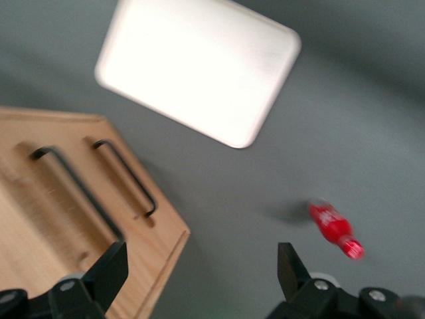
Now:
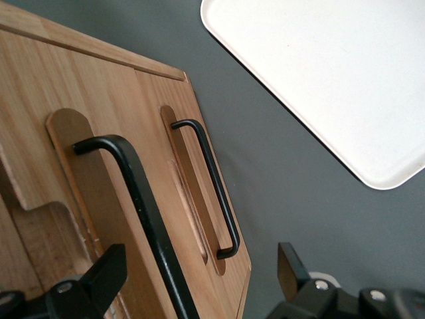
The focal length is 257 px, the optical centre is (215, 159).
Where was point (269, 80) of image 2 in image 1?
[156, 104]
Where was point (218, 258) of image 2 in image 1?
[146, 217]
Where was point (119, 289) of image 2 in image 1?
on the gripper
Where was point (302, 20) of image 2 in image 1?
[162, 64]
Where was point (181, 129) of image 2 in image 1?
[101, 147]
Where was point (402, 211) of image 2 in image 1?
[263, 158]
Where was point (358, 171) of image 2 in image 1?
[229, 142]
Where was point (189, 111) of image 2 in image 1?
[109, 137]
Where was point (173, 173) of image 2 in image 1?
[99, 170]
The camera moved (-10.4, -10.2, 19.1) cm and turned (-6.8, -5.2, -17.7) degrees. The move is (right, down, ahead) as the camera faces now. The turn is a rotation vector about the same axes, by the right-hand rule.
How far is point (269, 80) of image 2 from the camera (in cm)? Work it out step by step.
Same point in image 1: (156, 104)
Lens distortion: small
With the camera's turn undone = (156, 104) rotated by (6.8, 5.2, 17.7) degrees = (203, 60)
Parallax in x = 203 - 269 = -66 px
Pixels from centre = 203 - 215 = -12 px
Depth = (focal length * move right - pixels from centre * move ahead) / parallax = (257 * (-10.4) - (-12) * 19.1) / (-66) = (-2672.8 - (-229.2)) / (-66) = -2443.6 / (-66) = 37.0 cm
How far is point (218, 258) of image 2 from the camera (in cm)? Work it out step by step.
Same point in image 1: (146, 217)
Lens distortion: small
With the camera's turn undone = (146, 217) rotated by (6.8, 5.2, 17.7) degrees = (162, 166)
Parallax in y = 166 - 258 = -92 px
Pixels from centre = 166 - 159 = 7 px
Depth = (focal length * move down - pixels from centre * move ahead) / parallax = (257 * (-10.2) - 7 * 19.1) / (-92) = (-2621.4 - 133.7) / (-92) = -2755.1 / (-92) = 29.9 cm
